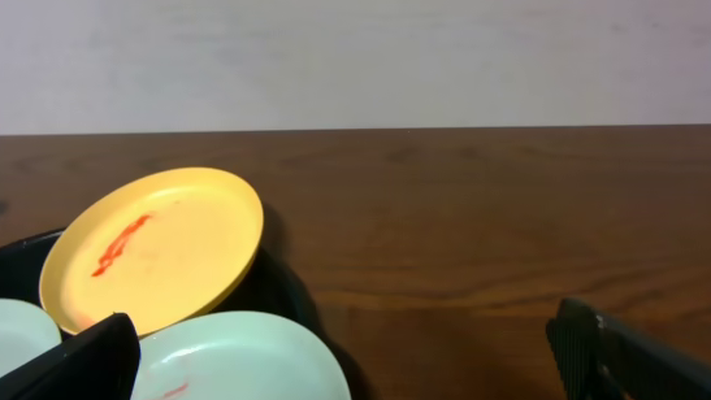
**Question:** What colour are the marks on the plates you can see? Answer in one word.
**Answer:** Red

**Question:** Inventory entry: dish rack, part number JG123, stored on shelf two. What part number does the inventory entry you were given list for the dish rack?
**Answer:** The part number listed for the dish rack is JG123.

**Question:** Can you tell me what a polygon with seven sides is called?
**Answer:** A heptagon

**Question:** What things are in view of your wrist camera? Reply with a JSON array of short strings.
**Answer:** ["yellow plate", "two pale plates", "black round container", "wooden table", "plain wall", "gripper fingers"]

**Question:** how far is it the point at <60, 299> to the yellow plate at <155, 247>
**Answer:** About 77 mm

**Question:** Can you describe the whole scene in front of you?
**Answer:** Several plates with red smears on some of them sit in or around a dark, round container at the left of a wooden surface. The right side of the surface is empty, and a plain pale wall or panel is behind it. The two dark fingers of the gripper show at the lower edges of the view.

